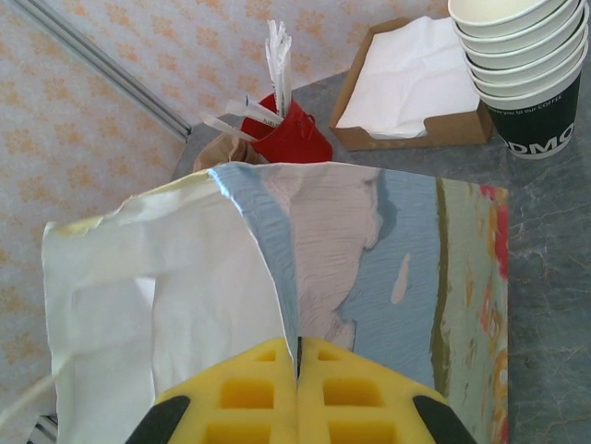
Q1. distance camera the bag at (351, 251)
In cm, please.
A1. 11.2 cm

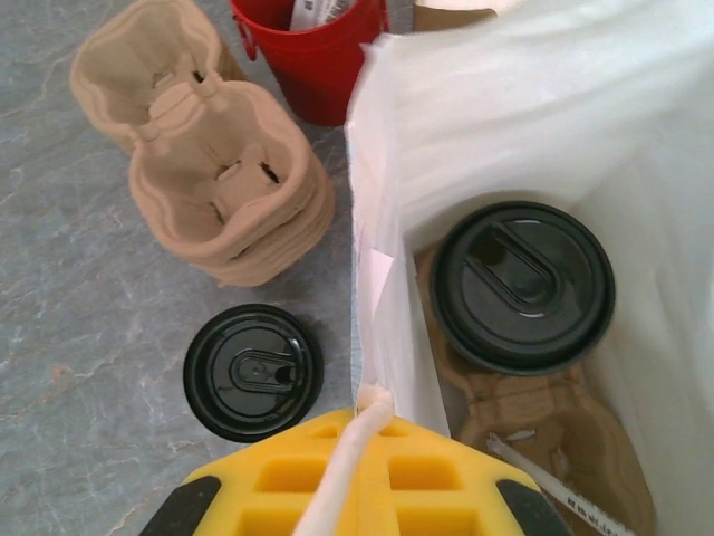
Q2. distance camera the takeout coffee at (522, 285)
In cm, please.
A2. 20.5 cm

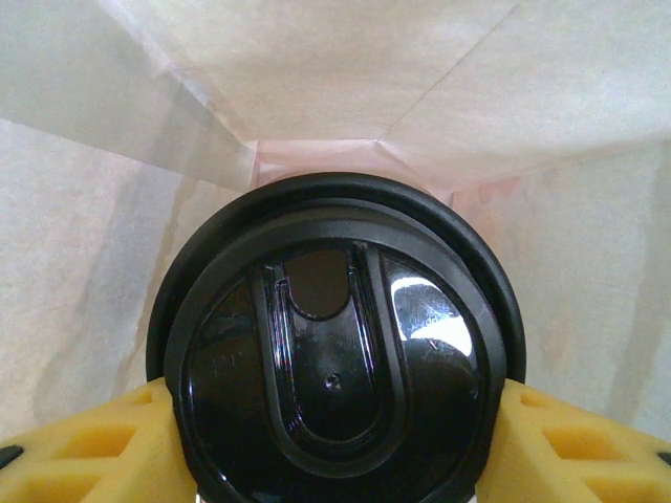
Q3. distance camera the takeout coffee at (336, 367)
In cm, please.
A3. 8.2 cm

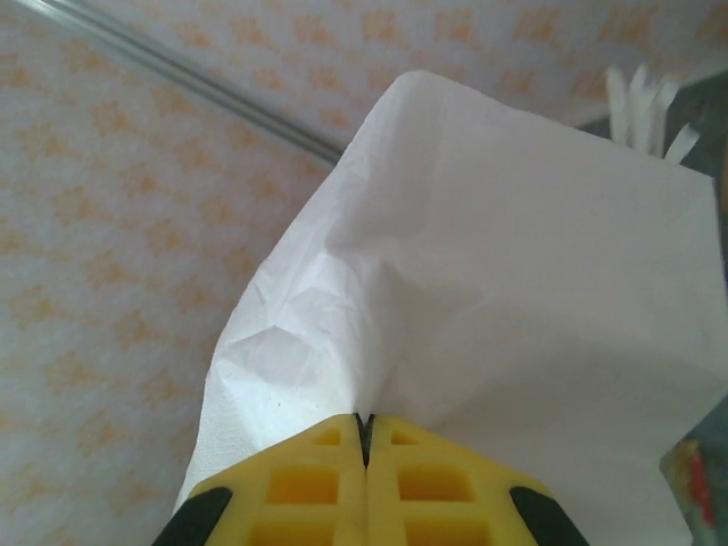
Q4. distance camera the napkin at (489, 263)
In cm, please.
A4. 13.7 cm

